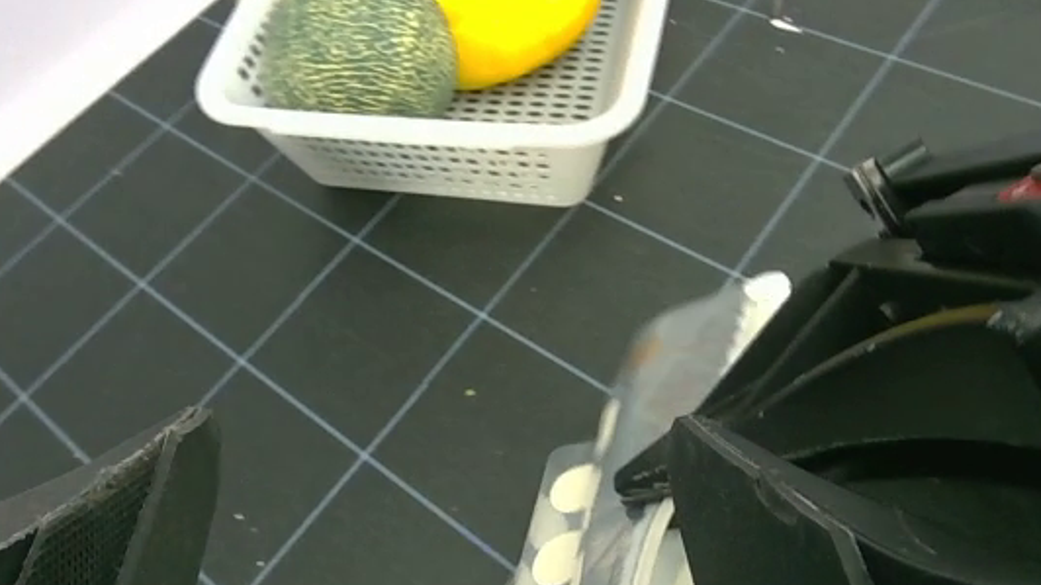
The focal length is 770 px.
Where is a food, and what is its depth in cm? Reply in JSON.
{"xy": [357, 40], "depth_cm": 41.9}
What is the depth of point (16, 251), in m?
0.560
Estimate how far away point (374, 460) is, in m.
0.426
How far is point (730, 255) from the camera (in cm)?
45.3
